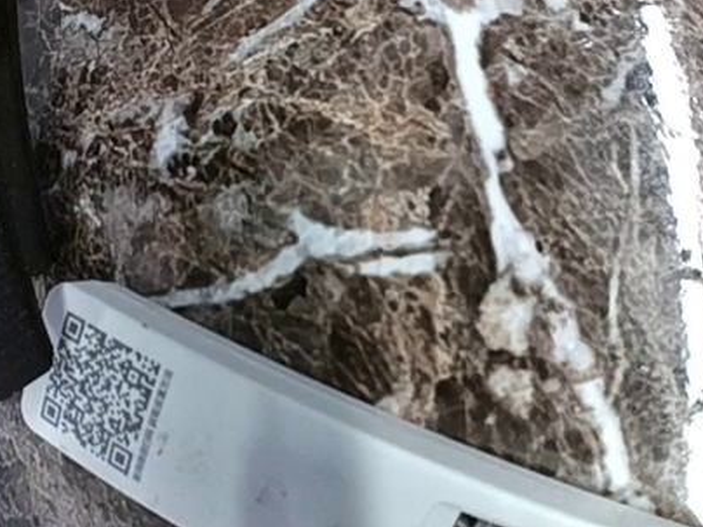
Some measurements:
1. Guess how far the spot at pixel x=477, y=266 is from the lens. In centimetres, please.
11.4 cm
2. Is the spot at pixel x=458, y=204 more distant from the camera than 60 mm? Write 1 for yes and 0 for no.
1
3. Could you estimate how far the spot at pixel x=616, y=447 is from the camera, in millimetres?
106 mm
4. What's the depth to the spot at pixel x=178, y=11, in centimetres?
13.4 cm
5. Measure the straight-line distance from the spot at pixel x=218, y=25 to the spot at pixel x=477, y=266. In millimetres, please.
81 mm
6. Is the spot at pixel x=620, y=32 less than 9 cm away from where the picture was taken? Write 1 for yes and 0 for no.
0
